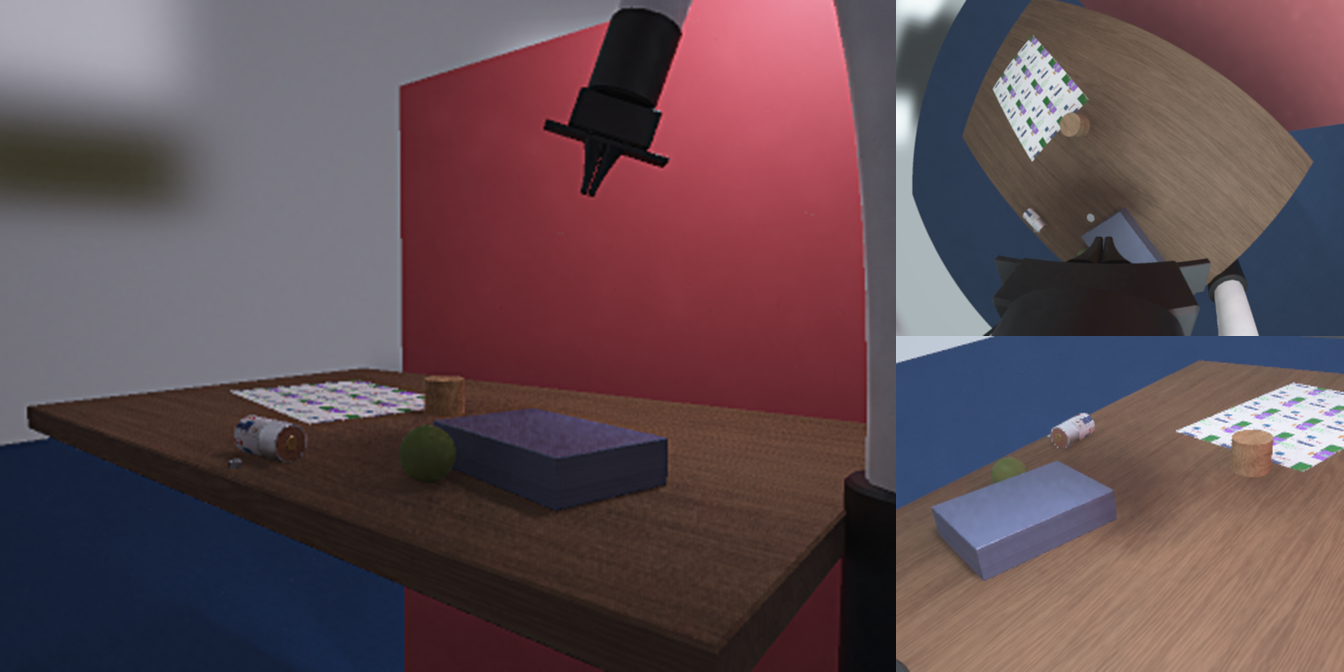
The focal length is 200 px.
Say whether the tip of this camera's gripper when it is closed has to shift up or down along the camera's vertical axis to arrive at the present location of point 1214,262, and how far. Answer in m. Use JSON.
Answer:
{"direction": "down", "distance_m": 0.140}

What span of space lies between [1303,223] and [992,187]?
2656 mm

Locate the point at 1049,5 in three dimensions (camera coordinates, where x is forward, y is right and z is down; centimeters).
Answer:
(40.3, -20.4, -47.3)

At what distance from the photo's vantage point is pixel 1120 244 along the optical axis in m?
0.36

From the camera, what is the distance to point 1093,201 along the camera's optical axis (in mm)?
411

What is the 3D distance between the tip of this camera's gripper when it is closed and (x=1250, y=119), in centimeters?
33.1

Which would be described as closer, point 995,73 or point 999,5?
point 995,73

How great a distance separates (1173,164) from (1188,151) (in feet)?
0.12

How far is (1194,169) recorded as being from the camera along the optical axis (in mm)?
341

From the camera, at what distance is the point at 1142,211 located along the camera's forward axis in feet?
1.25

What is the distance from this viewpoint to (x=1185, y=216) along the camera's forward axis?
1.161 ft

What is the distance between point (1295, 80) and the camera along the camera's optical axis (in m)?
0.26

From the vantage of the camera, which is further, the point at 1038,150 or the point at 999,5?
the point at 999,5

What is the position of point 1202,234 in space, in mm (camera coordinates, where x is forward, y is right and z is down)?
(346, 162, 132)

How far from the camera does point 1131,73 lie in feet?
1.18

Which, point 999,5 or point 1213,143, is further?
point 999,5

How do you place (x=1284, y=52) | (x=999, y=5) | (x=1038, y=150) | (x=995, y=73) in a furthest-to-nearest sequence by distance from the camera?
(x=999, y=5) > (x=995, y=73) > (x=1038, y=150) > (x=1284, y=52)

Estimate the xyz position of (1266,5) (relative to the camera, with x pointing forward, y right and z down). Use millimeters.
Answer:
(162, 224, -249)

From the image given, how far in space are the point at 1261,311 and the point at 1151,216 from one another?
1644 mm

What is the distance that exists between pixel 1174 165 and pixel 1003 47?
0.62 metres

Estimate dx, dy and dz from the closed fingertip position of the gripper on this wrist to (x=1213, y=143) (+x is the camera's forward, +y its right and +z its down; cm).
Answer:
(18.2, 18.1, -10.2)

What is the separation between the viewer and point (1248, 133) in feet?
0.99

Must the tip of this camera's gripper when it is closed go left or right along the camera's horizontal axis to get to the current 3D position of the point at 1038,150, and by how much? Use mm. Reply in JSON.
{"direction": "left", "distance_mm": 184}

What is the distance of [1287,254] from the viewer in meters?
0.92

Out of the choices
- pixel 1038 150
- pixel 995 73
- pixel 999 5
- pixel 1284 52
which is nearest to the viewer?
pixel 1284 52

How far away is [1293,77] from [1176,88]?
0.866 feet

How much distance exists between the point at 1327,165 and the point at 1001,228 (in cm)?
284.6
